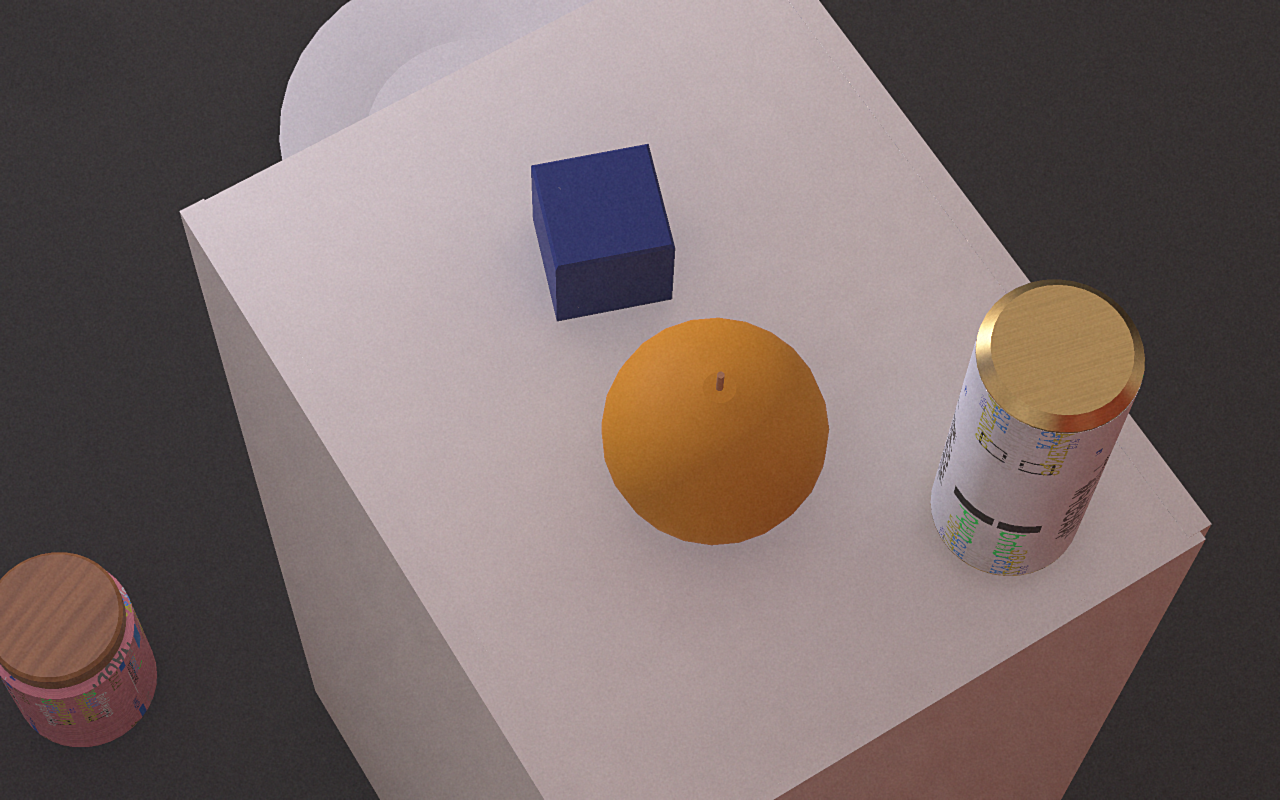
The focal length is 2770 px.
How far back from the lens is the jar near (73, 650)?
A) 56.5 in
B) 105.1 in
C) 363.6 in
D) 195.5 in
Answer:
A)
how about the can near (1035, 425), is it farther than 50 in from the camera
A) No
B) Yes
Answer:
A)
Depth of the point at (903, 145) from the viewer?
A) 41.2 in
B) 86.1 in
Answer:
A)
I wonder if the point at (338, 567) is further away from the camera than the point at (723, 495).
A) No
B) Yes
Answer:
B)
